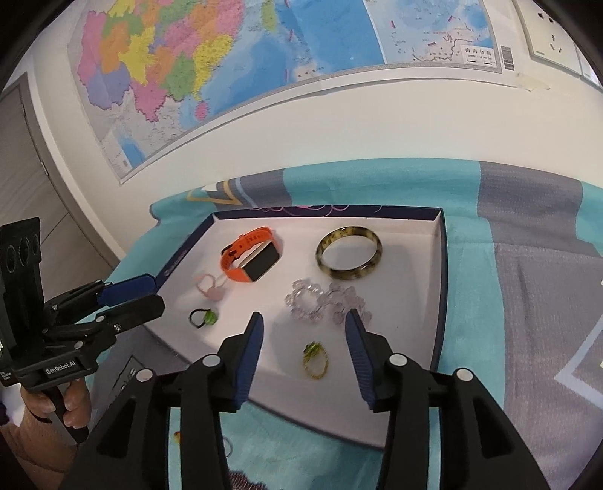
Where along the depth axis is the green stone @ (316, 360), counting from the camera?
15.1 cm
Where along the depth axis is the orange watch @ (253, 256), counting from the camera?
21.6 cm
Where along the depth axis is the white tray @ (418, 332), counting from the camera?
14.0 cm
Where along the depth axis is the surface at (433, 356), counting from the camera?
10.8 cm
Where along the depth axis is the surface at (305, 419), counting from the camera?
12.3 cm
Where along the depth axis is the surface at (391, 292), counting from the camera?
17.0 cm
